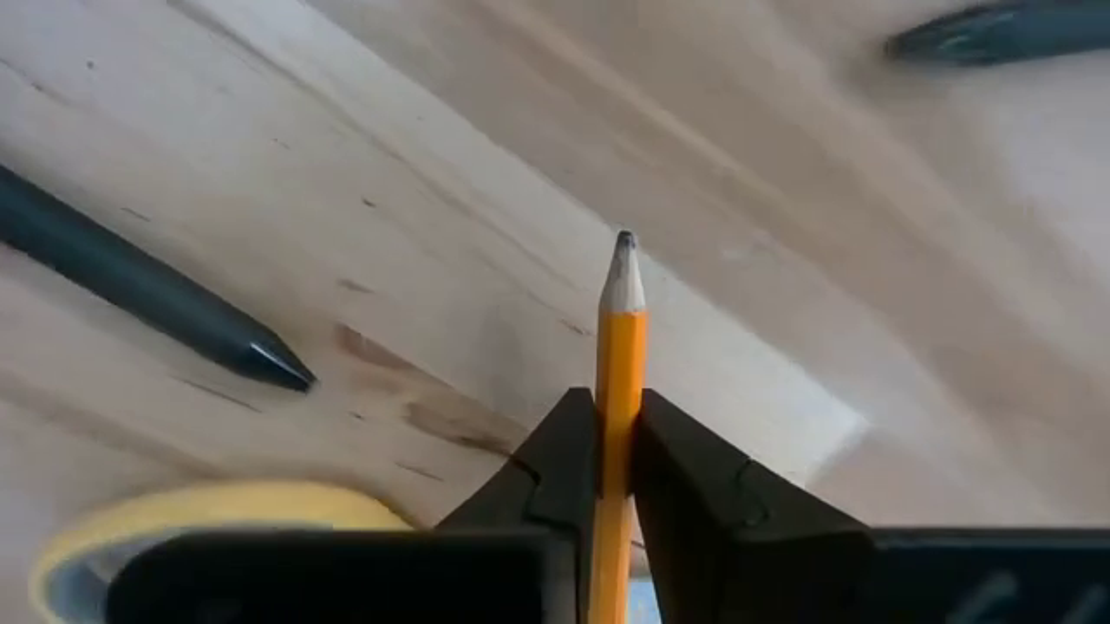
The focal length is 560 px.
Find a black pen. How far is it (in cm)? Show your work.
Location: (47, 231)
Edge pixels: (133, 313), (163, 264)
Apparent size = √((163 − 133)² + (313 − 264)²) = 57 px
Actual size ≈ 1.0 cm
Distance from the camera = focal length × actual size / apparent size = 560 × 1.0 / 57 = 9.8 cm
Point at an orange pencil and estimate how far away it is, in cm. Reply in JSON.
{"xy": [621, 311], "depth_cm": 8.6}
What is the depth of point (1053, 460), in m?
0.138
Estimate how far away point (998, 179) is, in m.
0.109
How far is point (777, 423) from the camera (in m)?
0.127
